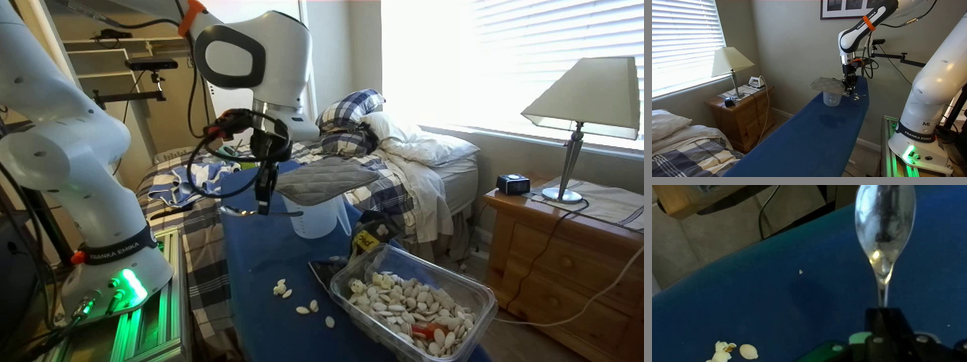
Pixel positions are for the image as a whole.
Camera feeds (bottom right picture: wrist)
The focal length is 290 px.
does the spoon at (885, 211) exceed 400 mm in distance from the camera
No.
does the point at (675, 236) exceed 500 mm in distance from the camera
Yes.
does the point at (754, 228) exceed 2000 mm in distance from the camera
No.
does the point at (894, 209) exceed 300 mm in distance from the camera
No.
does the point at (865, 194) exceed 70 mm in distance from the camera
Yes.
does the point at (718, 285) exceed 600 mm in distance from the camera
No.
